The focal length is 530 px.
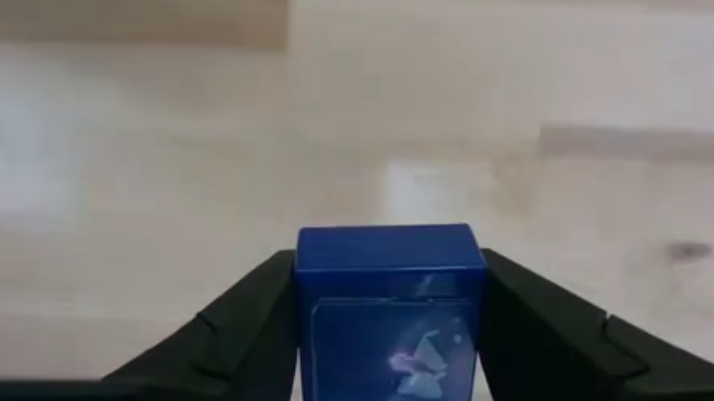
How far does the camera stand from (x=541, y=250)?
0.210 metres

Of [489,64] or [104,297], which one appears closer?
[489,64]

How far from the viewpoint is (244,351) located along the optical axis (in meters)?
0.064

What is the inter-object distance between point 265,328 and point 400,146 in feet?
0.434

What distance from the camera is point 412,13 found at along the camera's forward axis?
0.182 m

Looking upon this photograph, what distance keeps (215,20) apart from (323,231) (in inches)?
4.37

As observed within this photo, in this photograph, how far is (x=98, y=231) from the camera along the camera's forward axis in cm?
20.1

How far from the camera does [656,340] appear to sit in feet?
0.229

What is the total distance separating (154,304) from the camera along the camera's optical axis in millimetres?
210

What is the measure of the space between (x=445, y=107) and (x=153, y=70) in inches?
4.19

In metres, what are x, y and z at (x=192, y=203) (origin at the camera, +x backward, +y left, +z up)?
(-0.199, 0.063, -0.001)

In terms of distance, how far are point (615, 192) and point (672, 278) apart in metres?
0.046

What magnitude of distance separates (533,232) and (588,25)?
79 mm

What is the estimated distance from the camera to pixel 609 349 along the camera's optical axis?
0.218ft

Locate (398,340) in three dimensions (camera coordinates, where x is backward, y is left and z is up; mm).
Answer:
(-98, -7, -25)

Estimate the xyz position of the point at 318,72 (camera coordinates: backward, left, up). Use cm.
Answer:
(-18.7, 1.4, 4.6)

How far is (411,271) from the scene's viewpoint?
0.306ft

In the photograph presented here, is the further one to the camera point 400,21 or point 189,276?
point 189,276

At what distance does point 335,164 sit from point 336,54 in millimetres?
40

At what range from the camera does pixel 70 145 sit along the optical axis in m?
0.191
